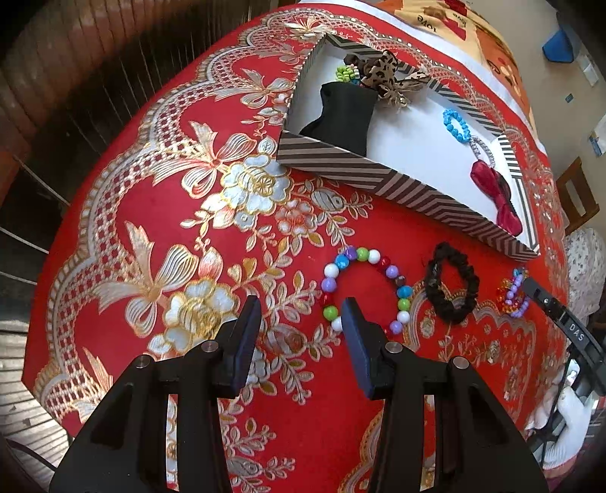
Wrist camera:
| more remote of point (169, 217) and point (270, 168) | Point (270, 168). |
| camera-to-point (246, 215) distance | 0.16m. |
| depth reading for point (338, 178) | 0.17m. |
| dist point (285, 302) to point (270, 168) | 0.10m. |
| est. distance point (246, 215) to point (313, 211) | 0.05m. |
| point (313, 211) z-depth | 0.17m. |
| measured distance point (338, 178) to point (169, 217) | 0.13m. |
